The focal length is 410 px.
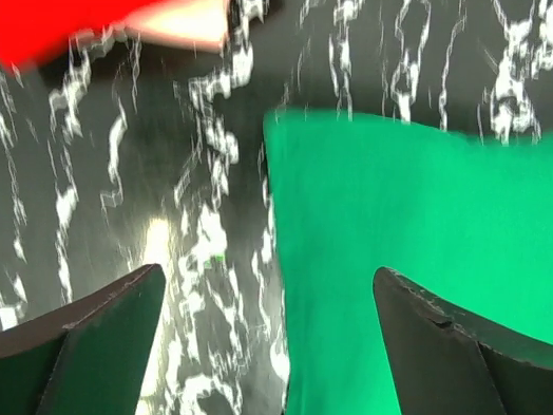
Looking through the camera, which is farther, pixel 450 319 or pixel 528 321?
pixel 528 321

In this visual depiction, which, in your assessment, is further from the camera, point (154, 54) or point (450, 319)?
point (154, 54)

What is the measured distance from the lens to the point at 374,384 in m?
0.363

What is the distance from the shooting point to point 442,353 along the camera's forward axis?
0.089m

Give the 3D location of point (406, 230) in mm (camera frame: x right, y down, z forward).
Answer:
(116, 21, 366)

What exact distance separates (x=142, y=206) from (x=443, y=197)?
0.267 m

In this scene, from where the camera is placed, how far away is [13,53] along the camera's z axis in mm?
292

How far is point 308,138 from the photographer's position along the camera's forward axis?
14.14 inches

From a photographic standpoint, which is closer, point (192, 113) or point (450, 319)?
point (450, 319)

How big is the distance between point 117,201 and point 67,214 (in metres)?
0.044

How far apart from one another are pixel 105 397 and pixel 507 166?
39.4cm

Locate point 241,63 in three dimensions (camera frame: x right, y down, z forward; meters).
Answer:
(-0.031, -0.124, 0.359)

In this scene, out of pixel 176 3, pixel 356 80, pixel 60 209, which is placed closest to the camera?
pixel 176 3

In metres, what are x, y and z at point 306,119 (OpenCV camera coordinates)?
(0.026, -0.077, 0.365)

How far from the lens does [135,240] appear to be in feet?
1.163

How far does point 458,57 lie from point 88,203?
35.5 cm

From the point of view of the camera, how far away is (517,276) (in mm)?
382

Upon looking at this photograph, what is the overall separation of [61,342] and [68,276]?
1.004 ft

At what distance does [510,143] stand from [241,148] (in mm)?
251

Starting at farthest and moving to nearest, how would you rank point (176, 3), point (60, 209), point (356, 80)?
point (356, 80) → point (60, 209) → point (176, 3)

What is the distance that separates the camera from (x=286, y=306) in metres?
0.370

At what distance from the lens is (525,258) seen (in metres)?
0.383

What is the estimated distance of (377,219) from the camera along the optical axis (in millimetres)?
363
